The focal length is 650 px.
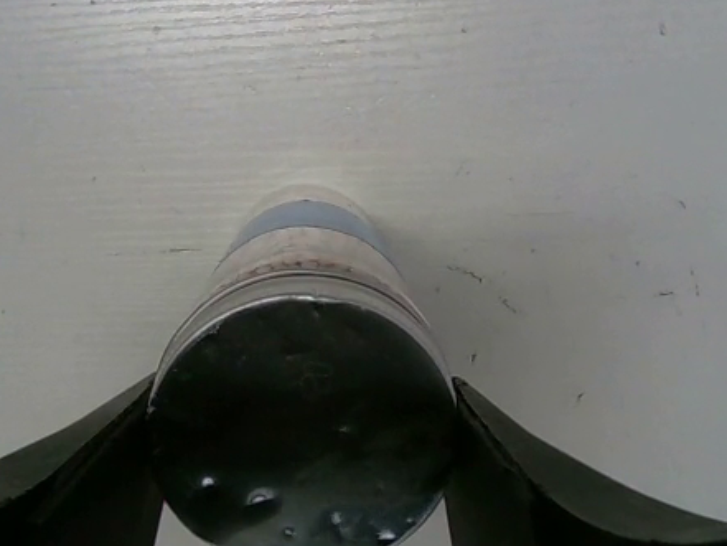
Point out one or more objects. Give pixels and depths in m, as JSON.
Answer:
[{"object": "lone shaker", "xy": [302, 408], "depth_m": 0.114}]

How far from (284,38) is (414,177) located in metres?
0.07

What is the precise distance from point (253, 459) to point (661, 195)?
8.29 inches

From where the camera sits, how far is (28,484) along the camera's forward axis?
0.257 ft

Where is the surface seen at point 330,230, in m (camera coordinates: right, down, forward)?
(-0.009, -0.011, 0.178)

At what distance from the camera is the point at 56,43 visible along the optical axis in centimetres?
23.2

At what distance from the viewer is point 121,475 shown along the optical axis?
104 millimetres

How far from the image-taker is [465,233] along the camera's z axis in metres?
0.26

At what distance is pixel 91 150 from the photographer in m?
0.24

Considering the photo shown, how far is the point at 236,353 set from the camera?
4.40 inches

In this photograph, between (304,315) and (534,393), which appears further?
(534,393)

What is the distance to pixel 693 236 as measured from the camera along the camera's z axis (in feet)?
0.87

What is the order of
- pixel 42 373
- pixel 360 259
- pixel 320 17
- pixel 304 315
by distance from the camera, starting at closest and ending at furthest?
pixel 304 315 → pixel 360 259 → pixel 320 17 → pixel 42 373

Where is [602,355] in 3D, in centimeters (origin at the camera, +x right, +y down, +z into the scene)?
(10.1, 3.5, 27.6)

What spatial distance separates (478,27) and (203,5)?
0.10 meters

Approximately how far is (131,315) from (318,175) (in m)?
0.10

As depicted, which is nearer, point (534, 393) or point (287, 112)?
point (287, 112)

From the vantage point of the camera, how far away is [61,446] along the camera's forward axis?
0.309ft
